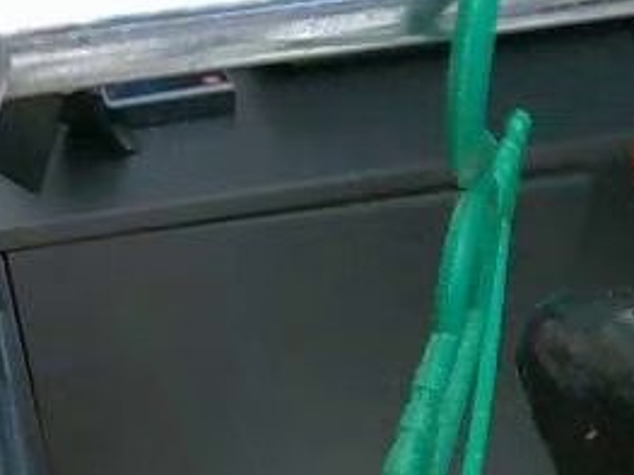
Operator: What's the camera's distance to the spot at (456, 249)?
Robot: 0.147 m or so.
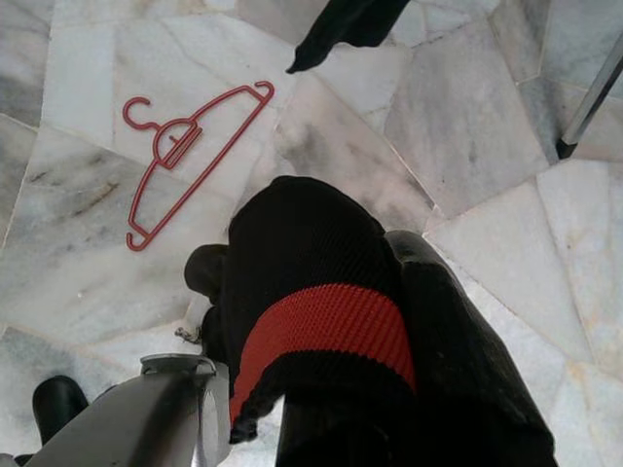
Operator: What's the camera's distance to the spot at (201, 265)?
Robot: 0.543 m or so.
